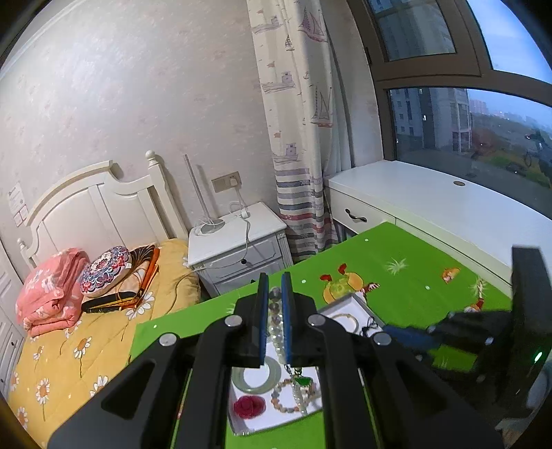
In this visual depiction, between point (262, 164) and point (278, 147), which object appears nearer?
point (278, 147)

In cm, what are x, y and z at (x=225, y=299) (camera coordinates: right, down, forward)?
(-12.3, 17.7, 49.2)

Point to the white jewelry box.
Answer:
(276, 420)

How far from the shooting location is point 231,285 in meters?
1.081

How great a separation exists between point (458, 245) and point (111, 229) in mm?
1647

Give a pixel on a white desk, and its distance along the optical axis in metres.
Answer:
(449, 200), 0.500 metres

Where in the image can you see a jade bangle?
(254,376)

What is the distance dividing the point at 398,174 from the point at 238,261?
33.16 inches

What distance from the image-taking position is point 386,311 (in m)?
0.351

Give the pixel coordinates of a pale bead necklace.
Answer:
(275, 328)

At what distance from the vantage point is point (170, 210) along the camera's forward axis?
3.856ft

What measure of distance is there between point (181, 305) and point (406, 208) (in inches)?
33.91

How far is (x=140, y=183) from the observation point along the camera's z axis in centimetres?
104.4

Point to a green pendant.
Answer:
(304,381)

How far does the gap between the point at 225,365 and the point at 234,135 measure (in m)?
1.292

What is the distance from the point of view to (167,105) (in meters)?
0.971

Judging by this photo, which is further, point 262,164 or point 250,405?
point 262,164

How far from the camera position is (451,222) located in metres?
0.415

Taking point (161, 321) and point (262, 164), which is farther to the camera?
point (262, 164)

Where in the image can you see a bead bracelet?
[286, 397]

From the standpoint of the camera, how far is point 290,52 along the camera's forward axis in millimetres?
713

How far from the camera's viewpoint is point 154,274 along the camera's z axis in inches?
37.55

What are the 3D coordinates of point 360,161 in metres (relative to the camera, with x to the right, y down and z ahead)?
(0.420, -0.323, 0.959)
